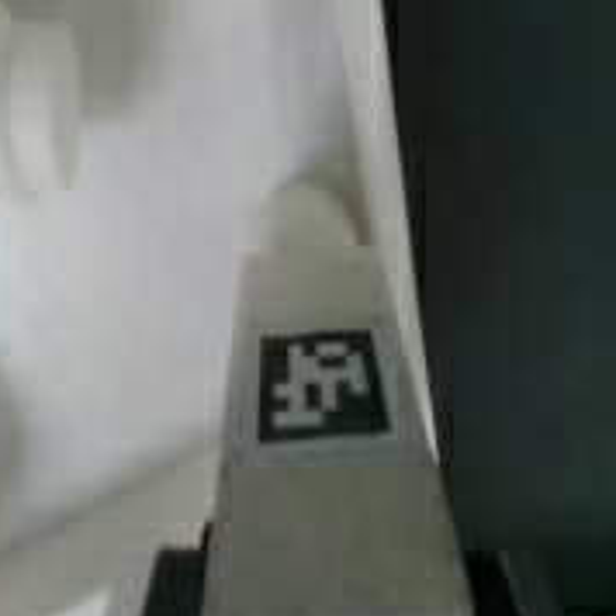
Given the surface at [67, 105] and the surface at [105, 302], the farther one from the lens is the surface at [105, 302].
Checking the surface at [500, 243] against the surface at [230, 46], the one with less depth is the surface at [230, 46].
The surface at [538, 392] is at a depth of 169 millimetres.
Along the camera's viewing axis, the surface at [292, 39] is 137 millimetres out.
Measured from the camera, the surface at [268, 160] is 143 millimetres away.
